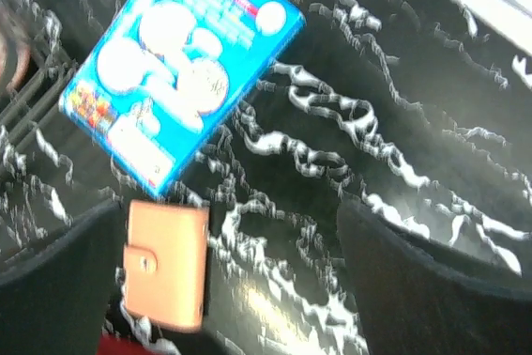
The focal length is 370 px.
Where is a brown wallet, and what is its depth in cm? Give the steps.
Location: (166, 249)
Edges: (160, 325), (168, 205)
Apparent size = sqrt((168 - 160)**2 + (325 - 205)**2) = 120 px
True size ~ 10.9 cm
Distance from the camera = focal length * true size / apparent size = 370 * 10.9 / 120 = 33.6 cm
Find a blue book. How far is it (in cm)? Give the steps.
Location: (201, 26)
Edges: (119, 13), (233, 108)
Apparent size = sqrt((233 - 119)**2 + (108 - 13)**2) = 148 px
True size ~ 13.7 cm
Distance from the camera = focal length * true size / apparent size = 370 * 13.7 / 148 = 34.2 cm
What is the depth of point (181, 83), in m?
0.320
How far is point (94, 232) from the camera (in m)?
0.111
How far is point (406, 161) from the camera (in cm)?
28.7
